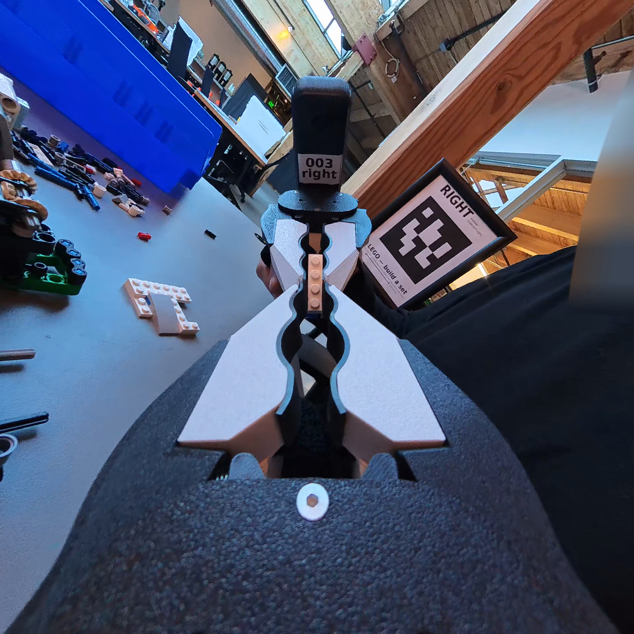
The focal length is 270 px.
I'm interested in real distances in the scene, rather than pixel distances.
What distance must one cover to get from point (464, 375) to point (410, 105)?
5.852m

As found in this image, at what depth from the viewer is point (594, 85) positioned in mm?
2094

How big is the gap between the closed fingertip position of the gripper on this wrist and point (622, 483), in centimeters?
21.4

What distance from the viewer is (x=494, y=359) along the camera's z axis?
256mm

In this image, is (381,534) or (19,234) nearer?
(381,534)

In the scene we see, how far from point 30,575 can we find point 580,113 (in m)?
3.430

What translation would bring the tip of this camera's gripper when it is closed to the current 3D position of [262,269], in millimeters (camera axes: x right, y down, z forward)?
(-49, -27, 82)

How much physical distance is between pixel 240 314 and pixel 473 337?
256mm

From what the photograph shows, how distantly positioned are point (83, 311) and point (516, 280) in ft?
1.398

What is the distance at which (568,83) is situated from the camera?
238.0 centimetres

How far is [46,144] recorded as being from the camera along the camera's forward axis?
236mm

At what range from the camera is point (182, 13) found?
4751 millimetres

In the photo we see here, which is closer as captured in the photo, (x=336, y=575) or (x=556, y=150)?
(x=336, y=575)

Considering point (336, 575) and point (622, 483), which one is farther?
point (622, 483)

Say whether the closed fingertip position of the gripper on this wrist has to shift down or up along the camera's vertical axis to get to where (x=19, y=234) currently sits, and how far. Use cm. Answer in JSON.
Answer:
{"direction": "up", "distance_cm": 2.3}

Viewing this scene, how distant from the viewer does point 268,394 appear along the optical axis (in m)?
0.076

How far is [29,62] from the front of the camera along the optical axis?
0.882 feet

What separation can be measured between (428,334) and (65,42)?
0.502 m

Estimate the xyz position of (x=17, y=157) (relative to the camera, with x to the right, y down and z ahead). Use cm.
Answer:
(-22.8, -12.1, 20.2)

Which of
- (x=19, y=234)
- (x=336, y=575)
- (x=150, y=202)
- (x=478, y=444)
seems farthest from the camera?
(x=150, y=202)

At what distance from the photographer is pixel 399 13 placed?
337.9 centimetres

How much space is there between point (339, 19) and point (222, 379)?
5915 mm

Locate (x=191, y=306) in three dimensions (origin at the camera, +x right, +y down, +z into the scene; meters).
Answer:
(-0.113, -0.009, 0.239)

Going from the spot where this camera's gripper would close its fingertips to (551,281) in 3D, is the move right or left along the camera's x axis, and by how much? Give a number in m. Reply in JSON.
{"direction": "right", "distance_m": 0.258}

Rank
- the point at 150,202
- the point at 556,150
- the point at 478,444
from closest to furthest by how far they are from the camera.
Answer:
the point at 478,444
the point at 150,202
the point at 556,150

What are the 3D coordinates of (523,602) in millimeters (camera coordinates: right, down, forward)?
(30, 42, 39)

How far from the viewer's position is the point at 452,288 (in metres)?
2.755
